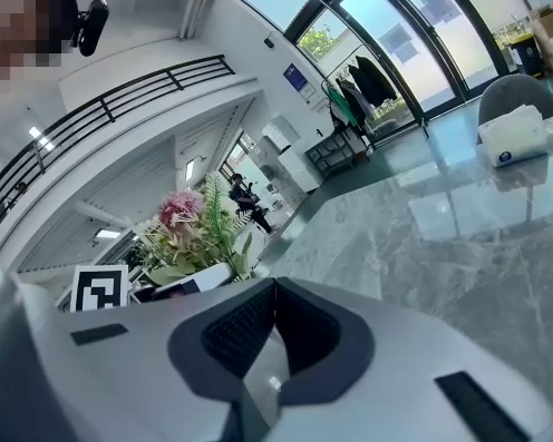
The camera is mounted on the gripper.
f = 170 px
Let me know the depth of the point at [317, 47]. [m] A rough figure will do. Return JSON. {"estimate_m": 2.0}
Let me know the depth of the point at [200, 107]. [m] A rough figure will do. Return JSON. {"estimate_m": 2.3}
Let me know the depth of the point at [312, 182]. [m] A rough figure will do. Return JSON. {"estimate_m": 3.4}
